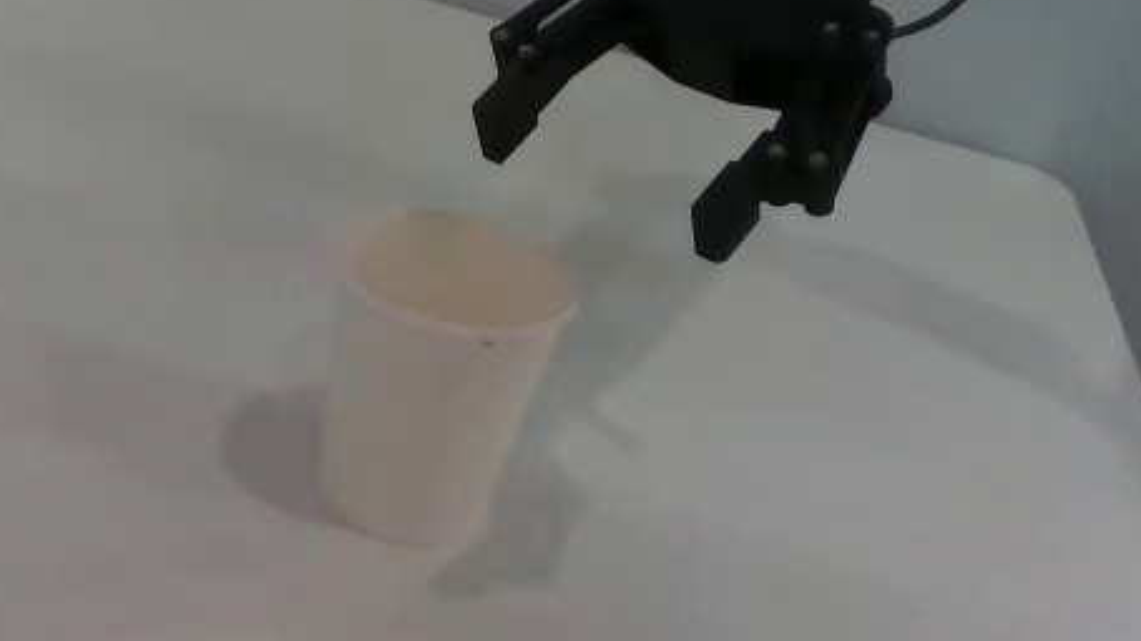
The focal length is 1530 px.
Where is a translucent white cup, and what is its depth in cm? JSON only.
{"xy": [458, 272], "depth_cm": 47.4}
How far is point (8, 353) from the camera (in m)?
0.502
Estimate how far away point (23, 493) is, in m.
0.441
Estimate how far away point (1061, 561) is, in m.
0.526
